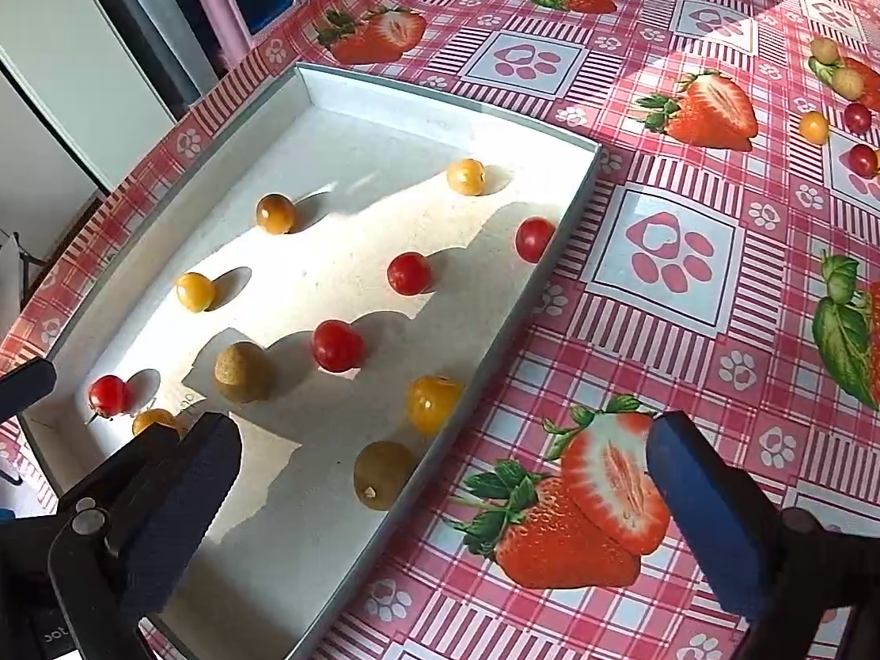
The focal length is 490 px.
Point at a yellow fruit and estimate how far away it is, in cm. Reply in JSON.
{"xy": [812, 125], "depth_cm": 23.0}
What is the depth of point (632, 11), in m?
0.335
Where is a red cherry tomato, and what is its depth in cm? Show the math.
Location: (337, 347)
Edge pixels: (317, 327), (355, 366)
Span in pixels = √((355 − 317)² + (366 − 327)²) = 54 px
Actual span ≈ 2.3 cm
Depth = focal length × actual span / span in pixels = 490 × 2.3 / 54 = 20.9 cm
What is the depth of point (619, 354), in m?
0.200
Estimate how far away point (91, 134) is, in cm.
98.6
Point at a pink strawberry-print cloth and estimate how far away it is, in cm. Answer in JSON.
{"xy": [684, 290], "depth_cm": 21.0}
